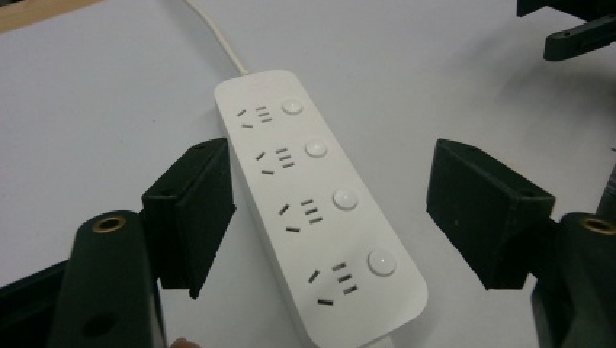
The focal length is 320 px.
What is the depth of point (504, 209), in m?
0.08
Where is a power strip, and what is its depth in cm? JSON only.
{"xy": [352, 282], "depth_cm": 16.2}
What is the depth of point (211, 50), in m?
0.32
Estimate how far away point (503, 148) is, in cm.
26.6
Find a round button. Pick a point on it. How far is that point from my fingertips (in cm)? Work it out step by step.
Where the fingertips would meet: pixel (336, 179), depth: about 11.2 cm
Round button: pixel (381, 260), depth: about 16.8 cm
Ahead = object depth - fingertip depth = 16.8 - 11.2 = 5.6 cm
Right of the fingertips: about 2.9 cm
Down from the fingertips: about 4.4 cm
Distance = sqrt(ahead^2 + right^2 + down^2) = sqrt(5.6^2 + 2.9^2 + 4.4^2) = 7.7 cm
